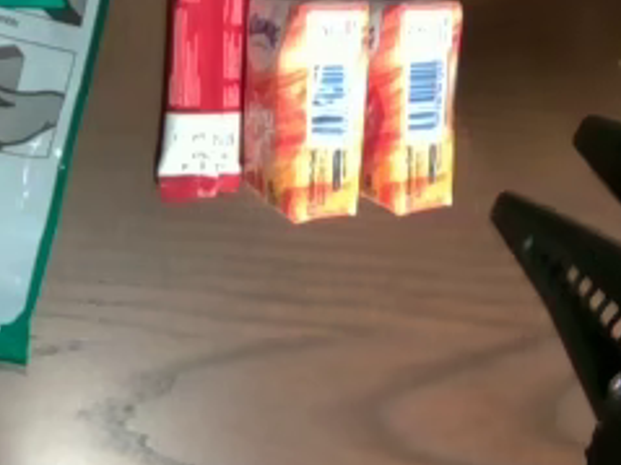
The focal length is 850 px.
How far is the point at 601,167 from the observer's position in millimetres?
287

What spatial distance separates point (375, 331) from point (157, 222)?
0.112 m

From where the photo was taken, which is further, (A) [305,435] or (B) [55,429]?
(A) [305,435]

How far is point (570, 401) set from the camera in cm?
43.4

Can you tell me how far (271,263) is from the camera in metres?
0.349

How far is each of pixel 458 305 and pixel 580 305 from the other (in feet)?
0.429

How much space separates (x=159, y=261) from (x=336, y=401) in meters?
0.107

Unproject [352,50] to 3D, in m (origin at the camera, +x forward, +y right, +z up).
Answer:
(0.276, 0.013, 0.060)

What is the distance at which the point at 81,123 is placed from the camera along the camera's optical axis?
300 millimetres

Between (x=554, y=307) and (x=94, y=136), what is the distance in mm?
168

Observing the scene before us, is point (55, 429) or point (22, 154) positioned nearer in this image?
point (22, 154)

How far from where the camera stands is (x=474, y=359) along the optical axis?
1.325 ft

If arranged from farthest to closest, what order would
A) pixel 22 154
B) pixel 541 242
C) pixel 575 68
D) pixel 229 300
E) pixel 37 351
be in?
1. pixel 575 68
2. pixel 229 300
3. pixel 37 351
4. pixel 22 154
5. pixel 541 242

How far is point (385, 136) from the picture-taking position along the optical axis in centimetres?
29.3

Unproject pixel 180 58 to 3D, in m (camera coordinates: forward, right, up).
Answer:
(0.297, -0.047, 0.063)

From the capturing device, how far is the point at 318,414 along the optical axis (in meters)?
0.380

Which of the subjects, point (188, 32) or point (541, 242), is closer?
point (541, 242)

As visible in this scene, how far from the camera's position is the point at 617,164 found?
283 mm

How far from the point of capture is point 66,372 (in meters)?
0.329

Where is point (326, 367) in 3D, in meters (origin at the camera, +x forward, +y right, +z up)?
(0.374, 0.006, -0.057)

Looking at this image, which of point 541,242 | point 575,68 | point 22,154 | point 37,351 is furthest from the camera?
point 575,68

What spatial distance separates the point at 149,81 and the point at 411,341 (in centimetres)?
16.8

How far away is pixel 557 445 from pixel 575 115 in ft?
0.542
